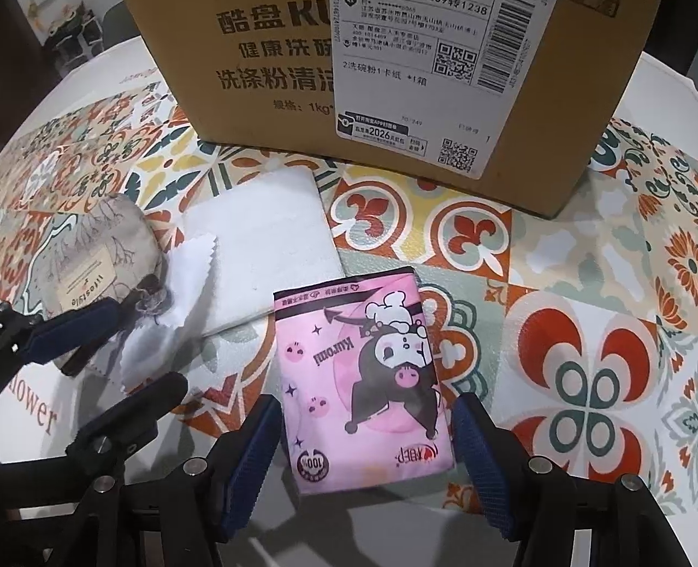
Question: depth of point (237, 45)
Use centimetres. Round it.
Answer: Maybe 12 cm.

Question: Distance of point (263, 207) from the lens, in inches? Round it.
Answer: About 6 in.

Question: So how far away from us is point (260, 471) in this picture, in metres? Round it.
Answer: Close to 0.09 m.

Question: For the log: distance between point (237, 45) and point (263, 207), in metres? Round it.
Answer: 0.08 m

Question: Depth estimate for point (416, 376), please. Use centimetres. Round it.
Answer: The camera is 10 cm from point (416, 376).

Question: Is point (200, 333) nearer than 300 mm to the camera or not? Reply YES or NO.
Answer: YES

